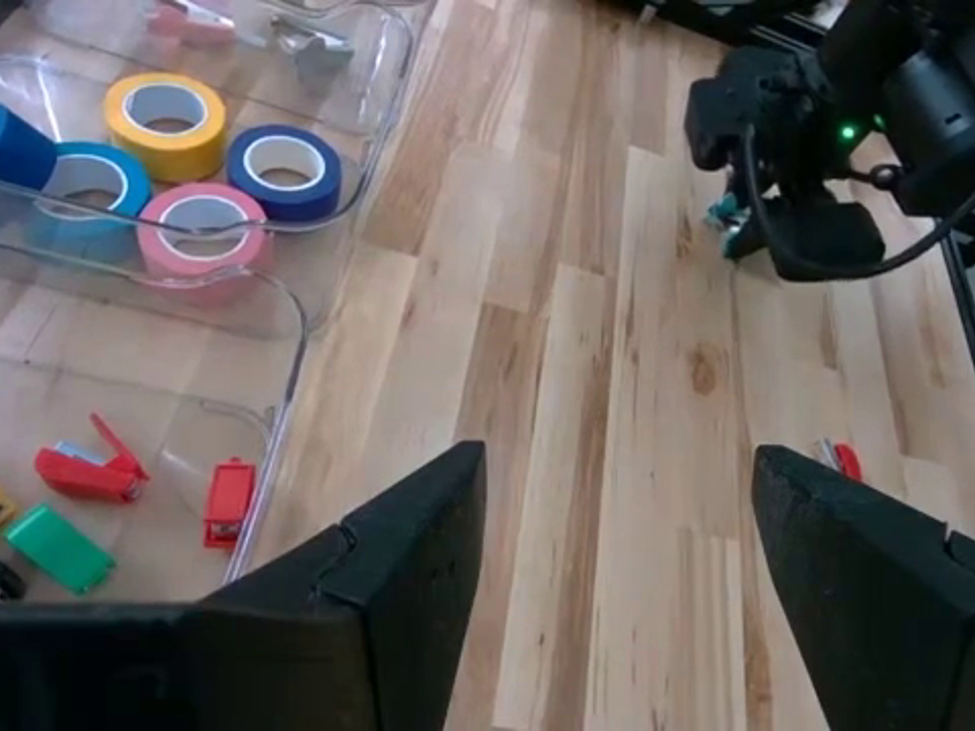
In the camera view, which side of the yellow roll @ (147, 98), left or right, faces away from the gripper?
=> Left.
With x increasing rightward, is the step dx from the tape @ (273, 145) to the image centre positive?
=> Yes.
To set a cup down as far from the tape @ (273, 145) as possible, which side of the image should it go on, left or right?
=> Right.
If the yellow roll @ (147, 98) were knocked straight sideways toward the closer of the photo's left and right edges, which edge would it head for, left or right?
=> Left.
